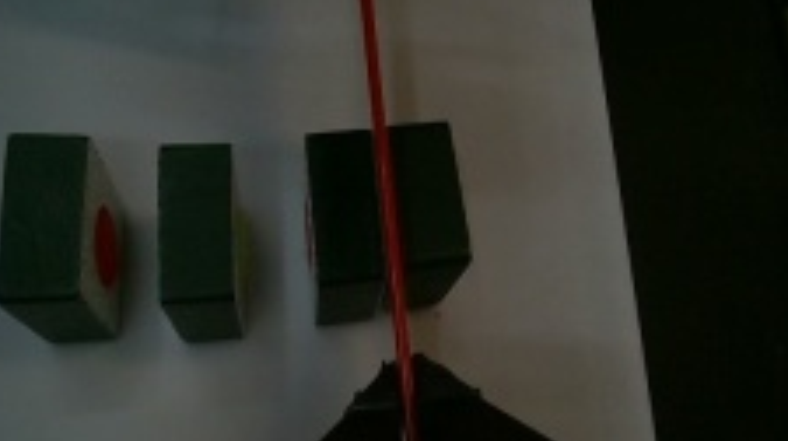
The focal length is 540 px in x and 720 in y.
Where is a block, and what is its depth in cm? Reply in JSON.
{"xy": [61, 211], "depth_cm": 13.9}
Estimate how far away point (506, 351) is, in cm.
18.1
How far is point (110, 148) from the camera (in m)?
0.18
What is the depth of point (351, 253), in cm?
14.2
